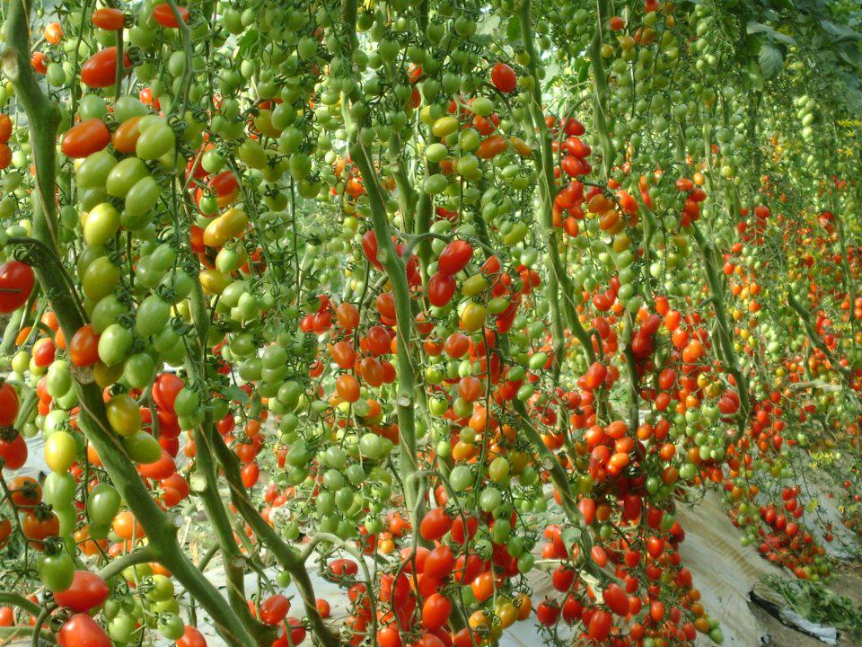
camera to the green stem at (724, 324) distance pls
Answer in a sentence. The green stem at (724, 324) sits about 1.88 m away.
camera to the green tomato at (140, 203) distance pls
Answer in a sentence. The green tomato at (140, 203) sits about 0.88 m away.
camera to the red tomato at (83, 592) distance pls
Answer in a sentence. The red tomato at (83, 592) sits about 0.92 m away.
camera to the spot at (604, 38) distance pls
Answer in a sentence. The spot at (604, 38) sits about 1.76 m away.
